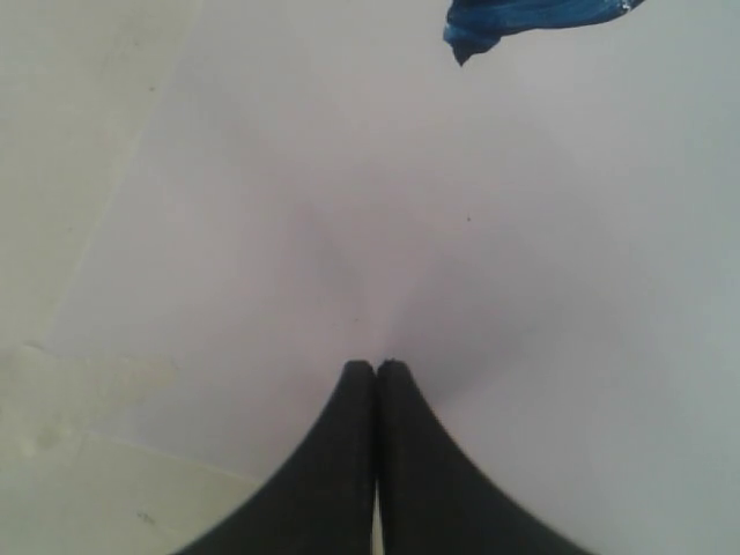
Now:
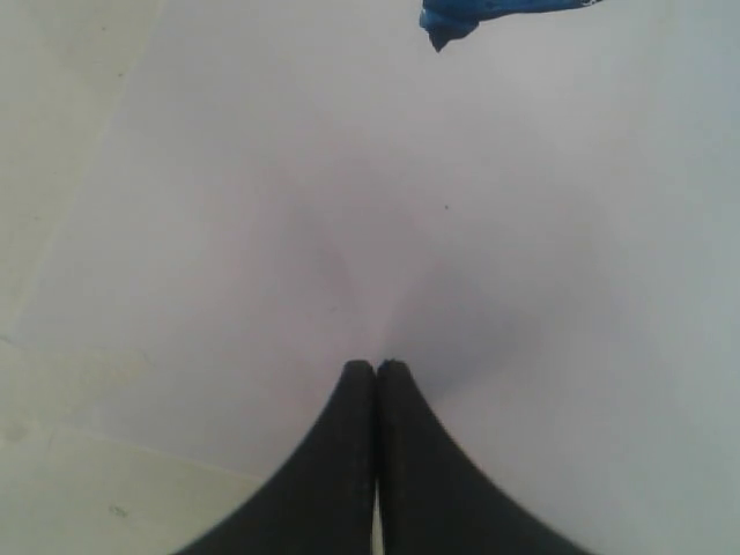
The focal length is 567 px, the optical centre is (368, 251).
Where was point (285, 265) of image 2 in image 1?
[309, 276]
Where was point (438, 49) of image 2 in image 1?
[461, 62]
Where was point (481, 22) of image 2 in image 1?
[503, 37]
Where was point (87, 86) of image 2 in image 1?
[120, 99]
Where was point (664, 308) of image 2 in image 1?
[686, 322]
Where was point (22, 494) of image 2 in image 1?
[52, 499]
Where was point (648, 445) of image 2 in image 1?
[669, 460]
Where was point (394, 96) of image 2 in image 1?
[418, 109]
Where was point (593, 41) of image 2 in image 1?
[615, 54]
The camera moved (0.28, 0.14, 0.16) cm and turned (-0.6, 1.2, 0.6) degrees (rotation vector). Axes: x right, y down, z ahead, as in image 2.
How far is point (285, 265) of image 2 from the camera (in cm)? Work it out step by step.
In image 1: (309, 276)
Lens distortion: small
Without the rotation = (309, 276) rotated by (0.6, -1.2, -0.6) degrees = (297, 271)
Parallax in x = 297 − 285 = 12 px
Pixels from centre = 297 − 368 = -71 px
Depth = (focal length × move right − pixels from centre × move ahead) ÷ parallax = (567 × 0.28 − (-71) × 0.16) ÷ 12 = (158.76 − (-11.36)) ÷ 12 = 170.12 ÷ 12 = 14.2 cm
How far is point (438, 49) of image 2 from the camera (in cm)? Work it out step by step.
In image 1: (461, 62)
Lens distortion: small
Without the rotation = (461, 62) rotated by (0.6, -1.2, -0.6) degrees = (447, 55)
Parallax in x = 447 − 438 = 9 px, too small to triangulate
Depth by eye ≈ 15.5 cm
